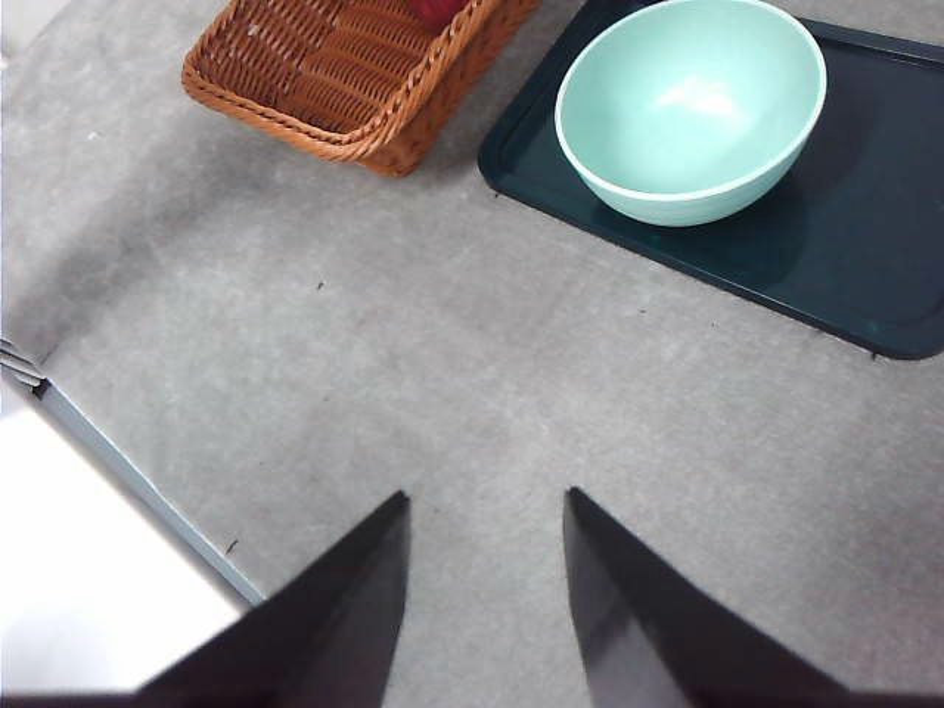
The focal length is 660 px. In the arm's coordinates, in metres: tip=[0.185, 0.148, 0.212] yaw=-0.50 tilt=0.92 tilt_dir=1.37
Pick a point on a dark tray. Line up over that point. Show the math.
Dark tray: pixel (837, 251)
Where the gripper would land: (642, 625)
Gap right in the picture ≈ 0.107 m
Gap up in the picture ≈ 0.160 m
Picture right, in the arm's axes = (cos(yaw), sin(yaw)) = (cos(-0.50), sin(-0.50)) = (0.878, -0.479)
Picture up, in the arm's axes = (-sin(yaw), cos(yaw)) = (0.479, 0.878)
Move = gap right × picture right + gap up × picture up = 0.107 × (0.878, -0.479) + 0.160 × (0.479, 0.878) = (0.171, 0.089) m
New position = tip + move = (0.185, 0.148) + (0.171, 0.089) = (0.356, 0.237) m
Distance to move = √(0.171² + 0.089²) = 0.193 m
Lined up to begin with (within 0.02 m)? 0.193 ≥ 0.02, so no
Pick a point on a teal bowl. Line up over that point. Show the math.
Teal bowl: pixel (689, 106)
Where the gripper would land: (642, 625)
Gap right in the picture ≈ 0.055 m
Gap up in the picture ≈ 0.260 m
Picture right, in the arm's axes = (cos(yaw), sin(yaw)) = (cos(-0.50), sin(-0.50)) = (0.878, -0.479)
Picture up, in the arm's axes = (-sin(yaw), cos(yaw)) = (0.479, 0.878)
Move = gap right × picture right + gap up × picture up = 0.055 × (0.878, -0.479) + 0.260 × (0.479, 0.878) = (0.173, 0.202) m
New position = tip + move = (0.185, 0.148) + (0.173, 0.202) = (0.358, 0.350) m
Distance to move = √(0.173² + 0.202²) = 0.266 m
Lined up to begin with (within 0.02 m)? 0.266 ≥ 0.02, so no
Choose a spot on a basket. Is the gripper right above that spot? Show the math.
Basket: pixel (345, 80)
Where the gripper would land: (642, 625)
Gap right in the picture ≈ -0.165 m
Gap up in the picture ≈ 0.356 m
Picture right, in the arm's axes = (cos(yaw), sin(yaw)) = (cos(-0.50), sin(-0.50)) = (0.878, -0.479)
Picture up, in the arm's axes = (-sin(yaw), cos(yaw)) = (0.479, 0.878)
Move = gap right × picture right + gap up × picture up = -0.165 × (0.878, -0.479) + 0.356 × (0.479, 0.878) = (0.026, 0.392) m
New position = tip + move = (0.185, 0.148) + (0.026, 0.392) = (0.211, 0.540) m
Distance to move = √(0.026² + 0.392²) = 0.393 m
Lined up (within 0.02 m)? 0.393 ≥ 0.02, so no
